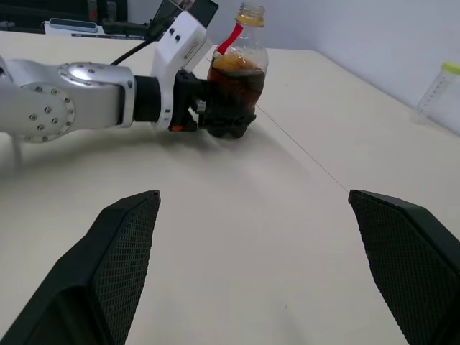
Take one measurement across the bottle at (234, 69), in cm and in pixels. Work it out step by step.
True size ≈ 6.6 cm
Endpoints: (210, 65), (265, 76)
Apparent size = √((265 − 210)² + (76 − 65)²) = 56 px
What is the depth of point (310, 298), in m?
0.222
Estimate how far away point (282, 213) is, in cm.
28.6
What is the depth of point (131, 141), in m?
0.319
